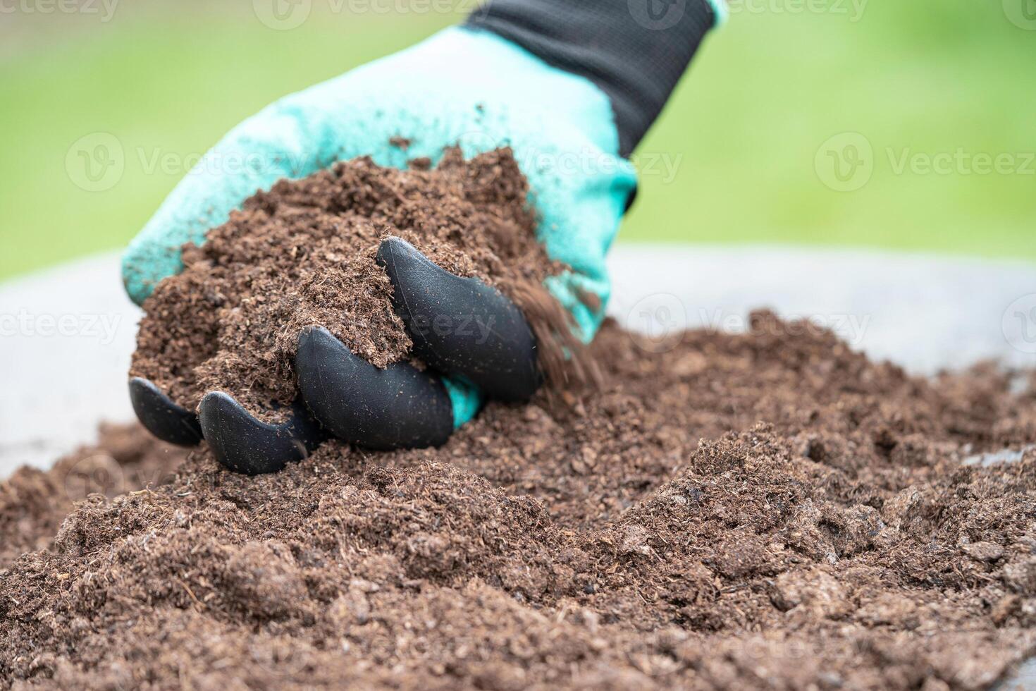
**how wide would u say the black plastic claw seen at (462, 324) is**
Around 3 cm across.

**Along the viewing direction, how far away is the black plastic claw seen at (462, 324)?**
About 34 cm.

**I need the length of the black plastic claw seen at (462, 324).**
6 cm end to end.

